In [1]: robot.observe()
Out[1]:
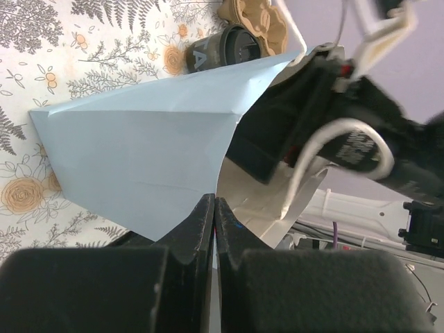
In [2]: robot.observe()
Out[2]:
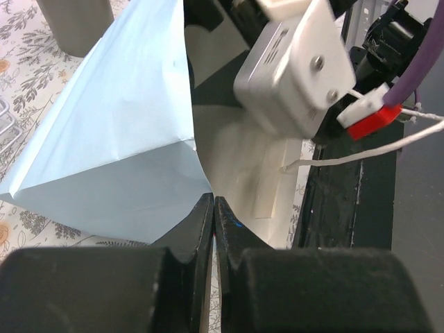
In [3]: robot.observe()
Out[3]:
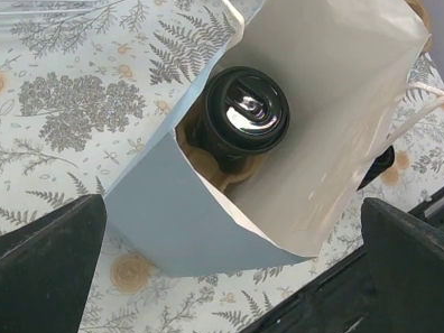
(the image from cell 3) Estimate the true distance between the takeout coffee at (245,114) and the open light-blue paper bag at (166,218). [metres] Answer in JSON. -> {"answer_m": 0.145}
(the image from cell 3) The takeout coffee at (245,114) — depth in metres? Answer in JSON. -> {"answer_m": 0.411}
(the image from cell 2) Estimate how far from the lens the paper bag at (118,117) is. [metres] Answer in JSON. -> {"answer_m": 0.150}
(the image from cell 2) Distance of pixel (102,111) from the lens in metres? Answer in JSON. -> {"answer_m": 0.162}
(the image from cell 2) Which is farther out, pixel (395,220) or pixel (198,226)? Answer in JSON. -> {"answer": "pixel (395,220)"}
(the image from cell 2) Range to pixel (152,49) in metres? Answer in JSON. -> {"answer_m": 0.148}
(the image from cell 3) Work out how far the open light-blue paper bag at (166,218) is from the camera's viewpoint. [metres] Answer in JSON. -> {"answer_m": 0.310}
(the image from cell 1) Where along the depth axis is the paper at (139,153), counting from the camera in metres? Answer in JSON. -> {"answer_m": 0.175}
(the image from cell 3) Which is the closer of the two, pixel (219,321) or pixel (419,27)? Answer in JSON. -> {"answer": "pixel (419,27)"}
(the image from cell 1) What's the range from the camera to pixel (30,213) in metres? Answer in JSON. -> {"answer_m": 0.304}
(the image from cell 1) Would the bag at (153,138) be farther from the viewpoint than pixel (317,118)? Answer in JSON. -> {"answer": false}
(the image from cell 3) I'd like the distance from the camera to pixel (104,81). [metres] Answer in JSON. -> {"answer_m": 0.495}
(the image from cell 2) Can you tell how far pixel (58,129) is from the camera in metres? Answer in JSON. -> {"answer_m": 0.195}
